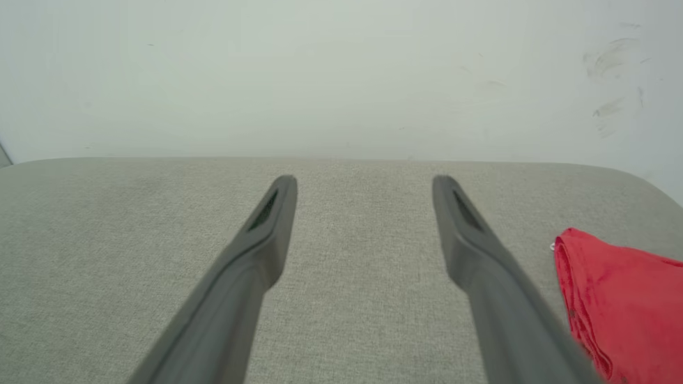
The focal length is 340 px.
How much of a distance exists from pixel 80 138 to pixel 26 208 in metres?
0.442

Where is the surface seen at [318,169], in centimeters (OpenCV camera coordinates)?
(-3.4, -3.5, 49.9)

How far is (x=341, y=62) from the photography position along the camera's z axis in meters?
0.618

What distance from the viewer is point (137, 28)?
0.652 meters

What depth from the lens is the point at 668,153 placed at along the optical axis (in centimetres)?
59.7

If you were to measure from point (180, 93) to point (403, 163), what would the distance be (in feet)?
1.651

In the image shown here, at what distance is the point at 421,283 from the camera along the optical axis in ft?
0.983

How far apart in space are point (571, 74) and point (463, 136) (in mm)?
212

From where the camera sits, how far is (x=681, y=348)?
20.3cm

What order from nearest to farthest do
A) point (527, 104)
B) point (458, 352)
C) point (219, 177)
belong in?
point (458, 352), point (219, 177), point (527, 104)

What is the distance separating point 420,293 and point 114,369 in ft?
0.794

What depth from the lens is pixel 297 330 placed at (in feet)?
0.899

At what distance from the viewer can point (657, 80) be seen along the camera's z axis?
1.747 feet

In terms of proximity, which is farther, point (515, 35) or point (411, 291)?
point (515, 35)

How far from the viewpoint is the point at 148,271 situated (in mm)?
341

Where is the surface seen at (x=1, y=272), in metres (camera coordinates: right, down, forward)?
(-0.351, 0.084, 0.359)

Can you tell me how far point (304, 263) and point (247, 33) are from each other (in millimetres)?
485

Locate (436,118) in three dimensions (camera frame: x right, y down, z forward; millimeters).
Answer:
(185, -143, 644)

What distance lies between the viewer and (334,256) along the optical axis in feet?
1.096

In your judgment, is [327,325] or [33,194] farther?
[33,194]

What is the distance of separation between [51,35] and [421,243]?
859 mm

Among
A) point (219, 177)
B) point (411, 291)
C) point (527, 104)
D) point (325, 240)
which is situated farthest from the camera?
point (527, 104)
